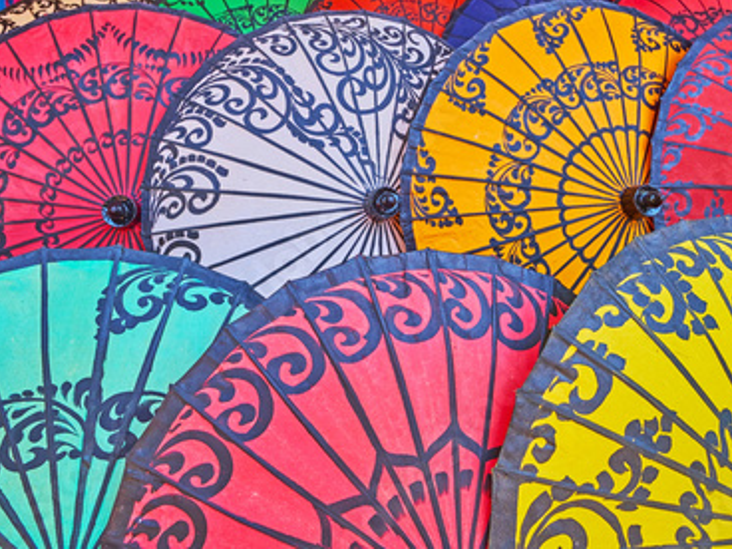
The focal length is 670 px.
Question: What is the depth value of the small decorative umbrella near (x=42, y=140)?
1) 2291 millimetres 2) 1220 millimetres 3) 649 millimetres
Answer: 2

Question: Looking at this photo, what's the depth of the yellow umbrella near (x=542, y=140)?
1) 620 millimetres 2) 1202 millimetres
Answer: 2

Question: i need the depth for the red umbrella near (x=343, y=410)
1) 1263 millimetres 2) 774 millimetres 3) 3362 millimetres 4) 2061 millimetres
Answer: 2

